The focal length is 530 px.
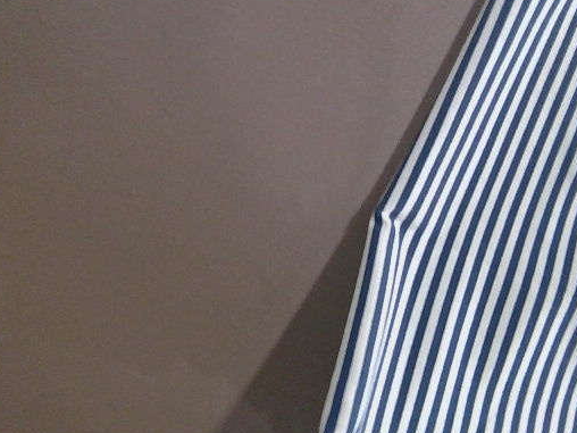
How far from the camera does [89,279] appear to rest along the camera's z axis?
0.20 meters

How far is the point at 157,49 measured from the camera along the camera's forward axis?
20.1 centimetres

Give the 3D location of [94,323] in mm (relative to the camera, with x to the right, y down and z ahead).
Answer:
(-71, 39, 195)

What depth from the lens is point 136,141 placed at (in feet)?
0.65

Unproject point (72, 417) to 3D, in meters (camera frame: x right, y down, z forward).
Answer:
(-0.079, 0.073, 0.192)

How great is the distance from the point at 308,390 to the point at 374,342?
31 millimetres

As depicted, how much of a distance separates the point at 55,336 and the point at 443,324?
0.15 m

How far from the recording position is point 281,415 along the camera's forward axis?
196mm

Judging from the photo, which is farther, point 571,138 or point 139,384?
point 571,138

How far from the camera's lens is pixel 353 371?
0.607 feet

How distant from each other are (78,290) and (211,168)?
0.07 metres

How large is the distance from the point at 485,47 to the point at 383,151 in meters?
0.06

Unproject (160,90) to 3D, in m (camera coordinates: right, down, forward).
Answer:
(-0.048, -0.048, 0.201)

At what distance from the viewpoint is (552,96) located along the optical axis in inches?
8.69

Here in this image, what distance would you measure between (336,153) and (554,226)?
0.10 meters

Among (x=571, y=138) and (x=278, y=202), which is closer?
(x=278, y=202)

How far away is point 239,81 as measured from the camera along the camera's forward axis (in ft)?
0.66

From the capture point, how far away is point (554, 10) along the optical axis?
21.9 centimetres

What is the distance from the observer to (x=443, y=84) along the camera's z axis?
207mm
